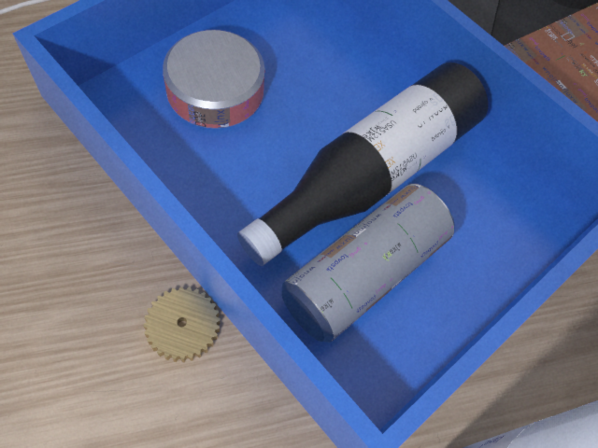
Prompt: How far is the bottle @ [373, 158] from point [358, 65]?
Response: About 0.152m.

Prompt: Distance between point [11, 63] and the gear @ [185, 336] please
Response: I get 0.302m.

Prompt: How distant is the can @ [368, 261] from point [464, 69]?
Response: 0.191m or so.

